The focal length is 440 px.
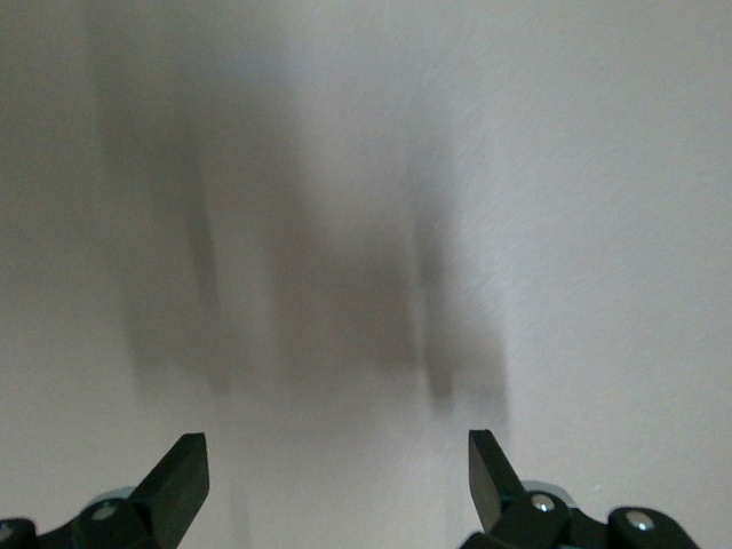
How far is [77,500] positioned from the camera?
19.6cm

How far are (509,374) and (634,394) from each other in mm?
52

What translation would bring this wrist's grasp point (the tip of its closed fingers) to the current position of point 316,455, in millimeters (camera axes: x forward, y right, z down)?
(25, -12, 17)

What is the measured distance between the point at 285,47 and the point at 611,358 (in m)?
0.184

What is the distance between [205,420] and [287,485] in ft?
0.149

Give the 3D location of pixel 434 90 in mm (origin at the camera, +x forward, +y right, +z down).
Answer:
(176, 26, -74)

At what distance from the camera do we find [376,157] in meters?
0.179

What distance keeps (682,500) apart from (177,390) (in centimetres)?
21.8

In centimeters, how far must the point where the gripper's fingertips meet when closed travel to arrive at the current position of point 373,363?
3.4

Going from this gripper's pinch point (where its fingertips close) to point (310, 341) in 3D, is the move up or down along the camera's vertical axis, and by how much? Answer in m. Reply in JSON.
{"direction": "up", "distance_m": 0.033}

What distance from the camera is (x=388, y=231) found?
18.1cm

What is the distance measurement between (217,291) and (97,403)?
2.91 inches

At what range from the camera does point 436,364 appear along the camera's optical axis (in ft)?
0.603

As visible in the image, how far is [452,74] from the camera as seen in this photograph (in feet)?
0.575

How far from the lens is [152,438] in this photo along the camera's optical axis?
0.192 m

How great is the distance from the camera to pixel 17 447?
0.638ft

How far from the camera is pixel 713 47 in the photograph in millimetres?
170

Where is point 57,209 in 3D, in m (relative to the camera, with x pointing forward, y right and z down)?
(0.186, -0.132, -0.028)

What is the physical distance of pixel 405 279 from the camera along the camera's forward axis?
0.182 metres

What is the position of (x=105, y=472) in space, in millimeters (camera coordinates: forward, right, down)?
(193, -116, 87)

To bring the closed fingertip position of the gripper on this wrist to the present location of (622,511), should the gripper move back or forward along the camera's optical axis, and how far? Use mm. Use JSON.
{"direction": "back", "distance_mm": 65}

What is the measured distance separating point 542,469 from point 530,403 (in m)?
0.029
